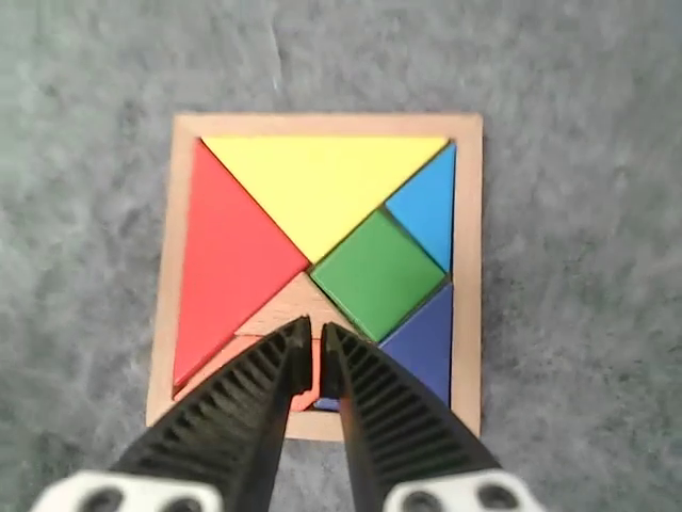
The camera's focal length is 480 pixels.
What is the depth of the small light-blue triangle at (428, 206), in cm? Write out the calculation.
True span ≈ 2.5 cm
Opposite edges: (386, 205), (453, 208)
Span in the image = √((453 − 386)² + (208 − 205)²) = 67 px
Distance from the camera = focal length × true span / span in the image = 480 × 2.5 / 67 = 17.9 cm
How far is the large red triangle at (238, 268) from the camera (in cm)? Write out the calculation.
True span ≈ 4.7 cm
Opposite edges: (184, 264), (296, 274)
Span in the image = √((296 − 184)² + (274 − 264)²) = 112 px
Distance from the camera = focal length × true span / span in the image = 480 × 4.7 / 112 = 20.1 cm
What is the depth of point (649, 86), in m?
0.177
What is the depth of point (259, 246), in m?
0.192
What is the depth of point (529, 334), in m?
0.176
